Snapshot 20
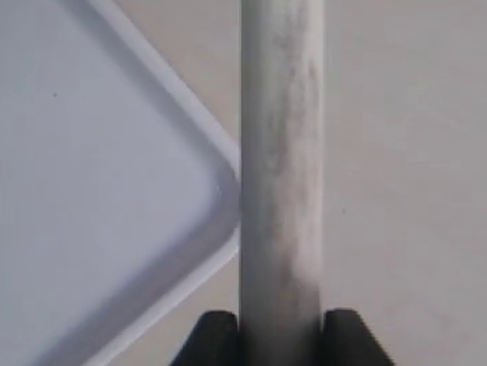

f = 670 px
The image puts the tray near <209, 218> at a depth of 26.6 centimeters.
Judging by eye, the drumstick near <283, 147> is 10.3 centimeters from the camera.
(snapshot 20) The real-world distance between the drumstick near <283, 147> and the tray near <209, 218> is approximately 16.6 centimeters.
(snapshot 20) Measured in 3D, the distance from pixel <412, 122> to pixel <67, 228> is 14.4 centimeters.
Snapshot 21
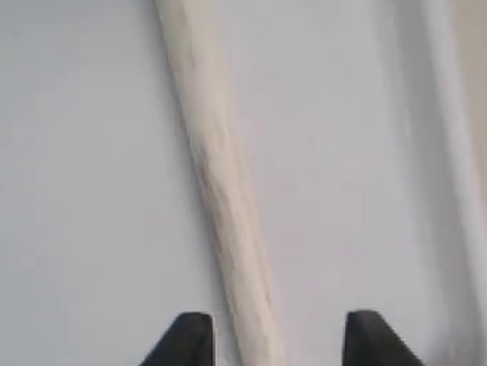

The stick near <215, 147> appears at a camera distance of 20.5 centimeters.
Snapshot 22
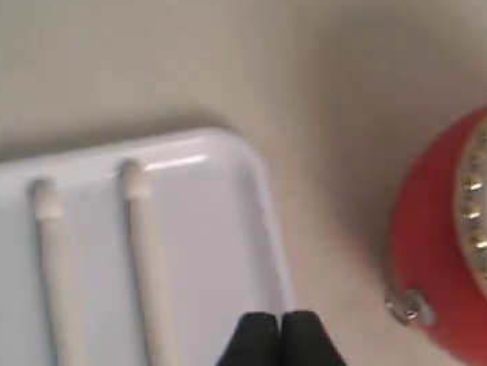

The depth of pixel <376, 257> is 36.9 centimeters.
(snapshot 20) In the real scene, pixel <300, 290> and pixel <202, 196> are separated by 16.3 centimeters, point to point.
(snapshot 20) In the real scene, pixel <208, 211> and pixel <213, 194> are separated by 0.7 centimeters, point to point.
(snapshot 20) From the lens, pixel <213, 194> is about 26.4 centimeters away.
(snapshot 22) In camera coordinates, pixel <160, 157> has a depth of 36.2 centimeters.
